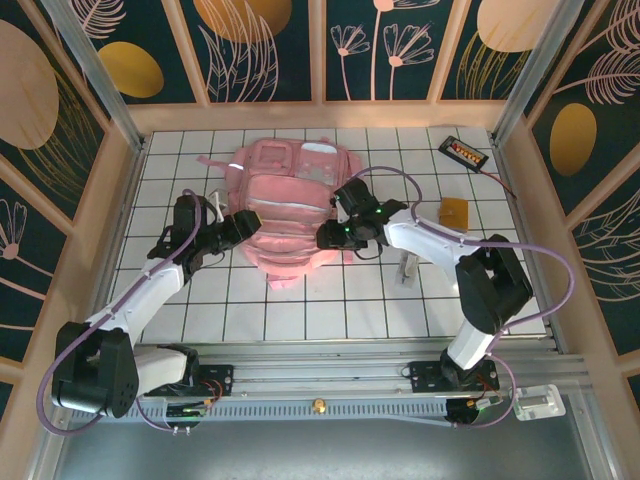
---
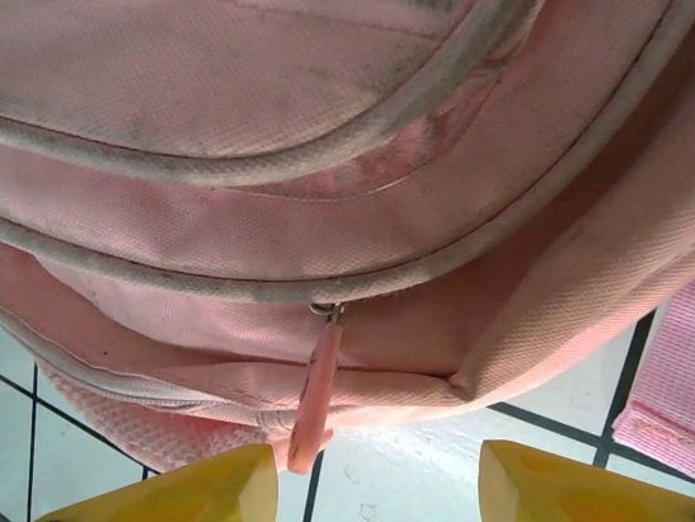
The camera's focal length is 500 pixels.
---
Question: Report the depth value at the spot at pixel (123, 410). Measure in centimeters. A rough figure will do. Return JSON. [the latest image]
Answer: {"value_cm": 16}

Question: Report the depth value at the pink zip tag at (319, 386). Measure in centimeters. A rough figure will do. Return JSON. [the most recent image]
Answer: {"value_cm": 10}

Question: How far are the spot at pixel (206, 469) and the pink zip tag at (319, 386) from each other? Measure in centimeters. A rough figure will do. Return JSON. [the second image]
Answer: {"value_cm": 3}

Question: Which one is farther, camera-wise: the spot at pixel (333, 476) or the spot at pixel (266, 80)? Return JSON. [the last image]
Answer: {"value": "spot at pixel (333, 476)"}

